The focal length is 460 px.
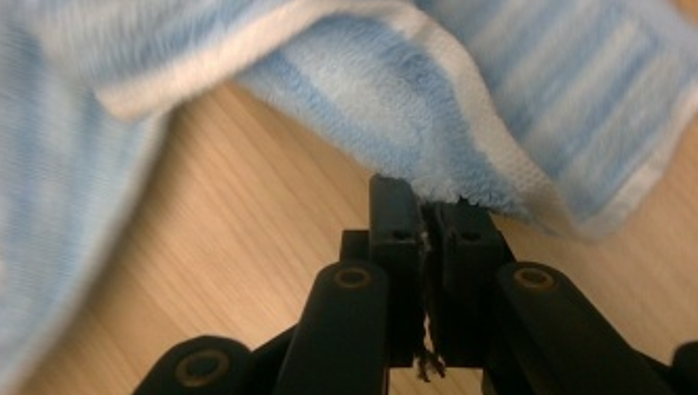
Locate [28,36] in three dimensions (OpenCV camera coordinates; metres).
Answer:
(-0.119, -0.060, 0.174)

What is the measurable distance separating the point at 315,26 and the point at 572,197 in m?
0.102

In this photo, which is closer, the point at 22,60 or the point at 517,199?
the point at 517,199

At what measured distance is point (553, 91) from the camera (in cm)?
15.8

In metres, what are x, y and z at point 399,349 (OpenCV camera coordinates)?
(0.009, 0.028, 0.084)

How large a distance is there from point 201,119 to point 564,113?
5.16 inches

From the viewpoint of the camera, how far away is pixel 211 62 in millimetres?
135

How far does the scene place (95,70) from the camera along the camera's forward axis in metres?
0.158

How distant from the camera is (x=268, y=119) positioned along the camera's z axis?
169 mm

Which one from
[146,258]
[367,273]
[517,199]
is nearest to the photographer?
[367,273]

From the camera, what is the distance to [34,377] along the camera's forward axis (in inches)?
6.83

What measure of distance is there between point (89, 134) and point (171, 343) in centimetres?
8.3

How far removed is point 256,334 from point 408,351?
0.095 meters

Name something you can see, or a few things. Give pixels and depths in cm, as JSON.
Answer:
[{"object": "towel", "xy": [431, 110], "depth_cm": 12.6}]

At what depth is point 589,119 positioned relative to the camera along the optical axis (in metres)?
0.155

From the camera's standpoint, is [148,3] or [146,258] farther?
[146,258]

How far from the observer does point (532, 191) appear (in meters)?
0.127

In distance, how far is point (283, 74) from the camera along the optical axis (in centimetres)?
13.8
